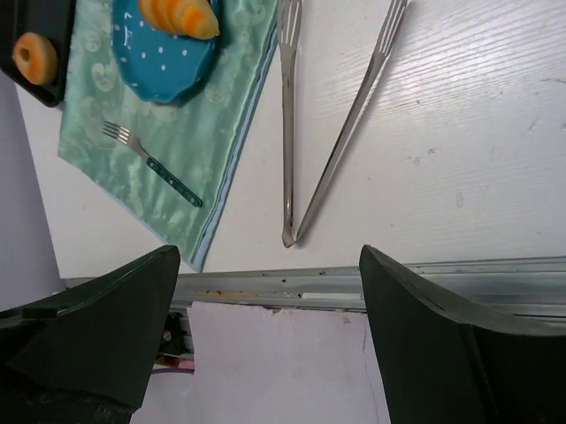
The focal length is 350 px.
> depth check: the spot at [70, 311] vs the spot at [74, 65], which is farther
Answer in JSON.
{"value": "spot at [74, 65]"}
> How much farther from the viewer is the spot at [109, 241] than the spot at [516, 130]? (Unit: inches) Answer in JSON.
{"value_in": 13.1}
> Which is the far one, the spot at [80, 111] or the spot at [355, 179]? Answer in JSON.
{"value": "spot at [80, 111]"}
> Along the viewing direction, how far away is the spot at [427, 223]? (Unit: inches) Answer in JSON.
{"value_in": 13.1}
